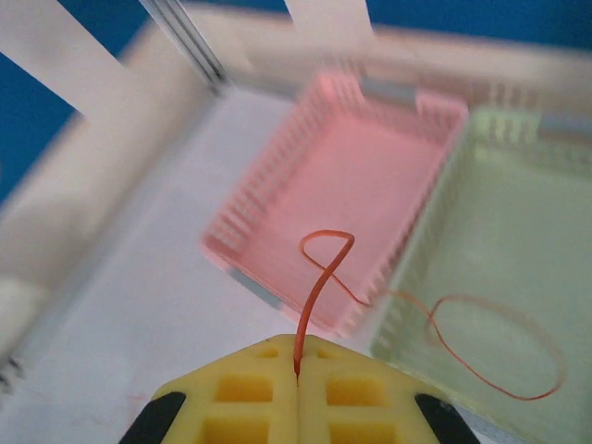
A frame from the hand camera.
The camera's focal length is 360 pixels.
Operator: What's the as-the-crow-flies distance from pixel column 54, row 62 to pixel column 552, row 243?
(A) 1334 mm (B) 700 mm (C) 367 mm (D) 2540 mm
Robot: B
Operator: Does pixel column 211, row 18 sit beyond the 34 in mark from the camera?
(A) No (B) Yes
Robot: A
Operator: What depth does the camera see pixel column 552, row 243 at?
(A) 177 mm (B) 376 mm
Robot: B
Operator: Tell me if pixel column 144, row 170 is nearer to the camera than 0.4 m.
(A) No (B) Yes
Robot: A
